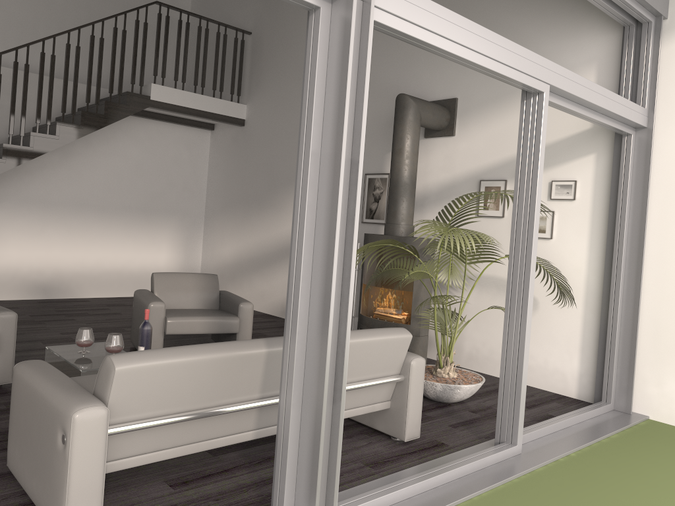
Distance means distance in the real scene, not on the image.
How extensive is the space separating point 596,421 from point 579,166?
207 cm

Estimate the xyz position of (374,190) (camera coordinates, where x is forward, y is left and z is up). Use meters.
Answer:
(6.70, -0.42, 0.46)

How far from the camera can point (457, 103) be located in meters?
5.92

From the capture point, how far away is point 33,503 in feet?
8.25

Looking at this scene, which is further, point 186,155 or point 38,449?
point 186,155

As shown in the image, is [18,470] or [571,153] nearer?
[18,470]

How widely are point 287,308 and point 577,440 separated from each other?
7.91ft

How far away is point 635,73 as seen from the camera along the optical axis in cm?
457

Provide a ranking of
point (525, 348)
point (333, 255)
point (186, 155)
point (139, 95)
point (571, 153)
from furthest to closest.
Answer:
point (186, 155) → point (139, 95) → point (571, 153) → point (525, 348) → point (333, 255)

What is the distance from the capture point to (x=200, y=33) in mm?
8216

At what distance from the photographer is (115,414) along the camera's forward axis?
2.35m

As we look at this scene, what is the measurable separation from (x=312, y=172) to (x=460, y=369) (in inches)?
118

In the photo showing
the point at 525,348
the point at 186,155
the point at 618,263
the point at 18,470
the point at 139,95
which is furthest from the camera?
the point at 186,155

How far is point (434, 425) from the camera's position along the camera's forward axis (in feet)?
12.9

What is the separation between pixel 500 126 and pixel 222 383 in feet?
12.9

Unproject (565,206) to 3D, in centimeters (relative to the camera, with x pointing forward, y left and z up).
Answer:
(502, -196, 21)

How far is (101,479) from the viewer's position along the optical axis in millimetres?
2256

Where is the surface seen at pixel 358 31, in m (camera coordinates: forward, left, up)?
(2.39, -0.08, 0.81)

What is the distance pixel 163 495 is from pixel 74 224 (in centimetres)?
632

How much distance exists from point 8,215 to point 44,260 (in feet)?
2.45

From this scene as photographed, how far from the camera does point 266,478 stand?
115 inches

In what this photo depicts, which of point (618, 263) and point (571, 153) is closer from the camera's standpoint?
point (618, 263)

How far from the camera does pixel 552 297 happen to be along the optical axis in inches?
200
